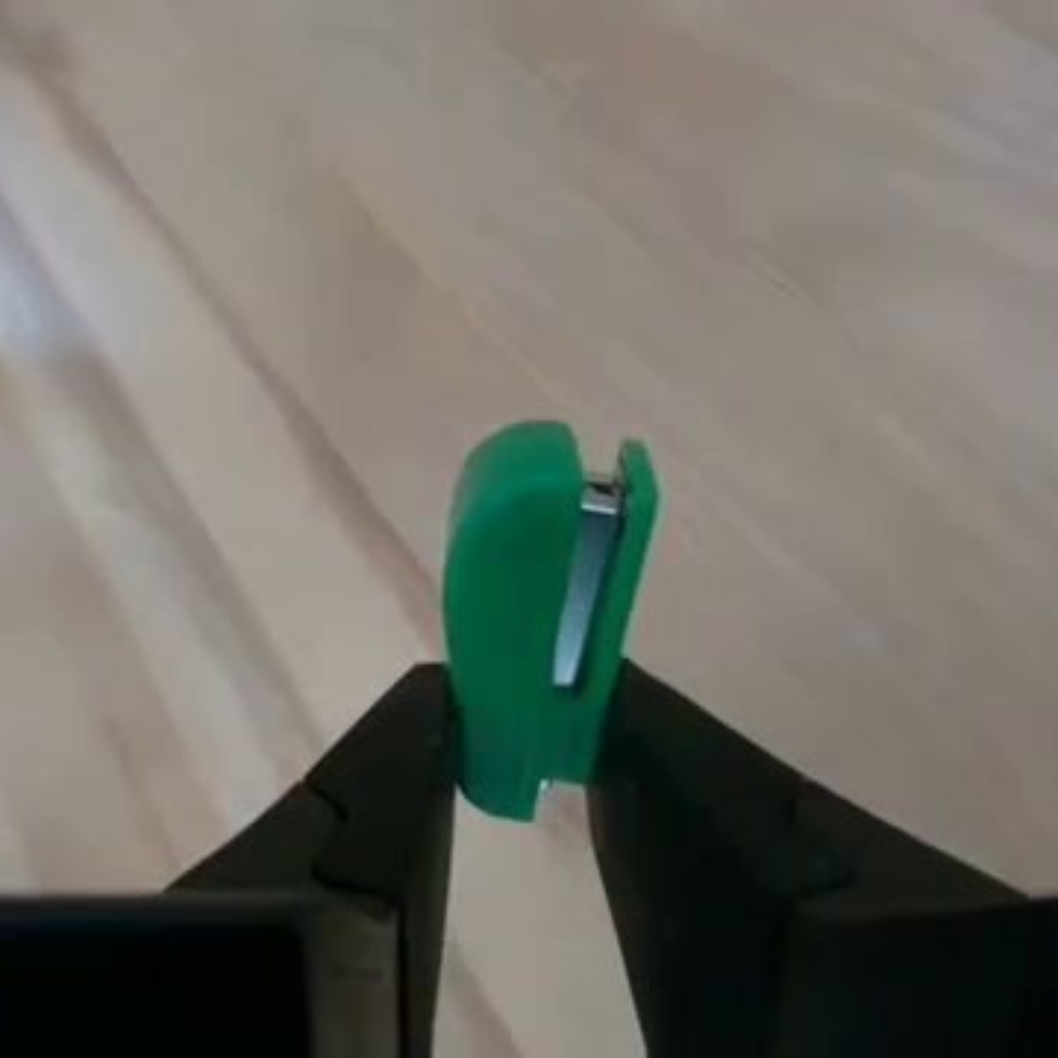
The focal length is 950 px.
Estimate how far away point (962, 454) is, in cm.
14.7
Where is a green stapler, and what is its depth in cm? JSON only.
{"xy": [536, 615], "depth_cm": 9.1}
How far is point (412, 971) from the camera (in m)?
0.063
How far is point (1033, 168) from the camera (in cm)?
14.3
